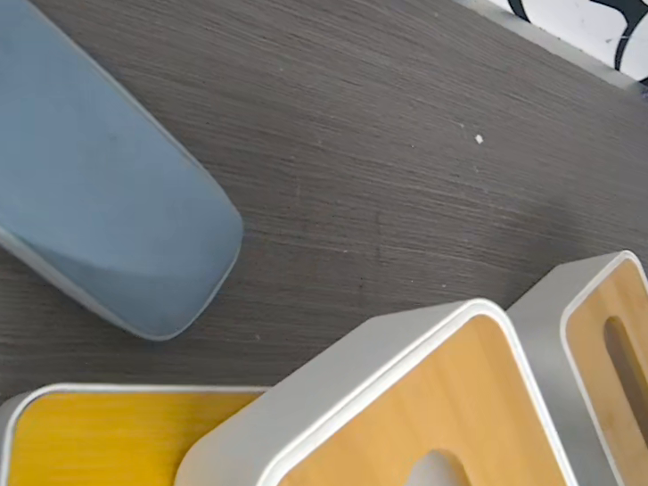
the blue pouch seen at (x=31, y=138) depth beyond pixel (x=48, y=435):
6.4 centimetres
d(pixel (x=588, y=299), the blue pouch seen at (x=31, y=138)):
36.1 centimetres
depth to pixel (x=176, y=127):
33.2 centimetres
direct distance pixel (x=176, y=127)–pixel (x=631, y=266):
34.9 centimetres
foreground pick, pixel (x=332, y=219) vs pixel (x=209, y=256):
pixel (x=209, y=256)
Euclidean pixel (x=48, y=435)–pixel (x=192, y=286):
10.4 centimetres
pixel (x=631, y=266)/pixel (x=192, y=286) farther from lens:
pixel (x=631, y=266)
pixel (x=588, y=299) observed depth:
42.1 centimetres
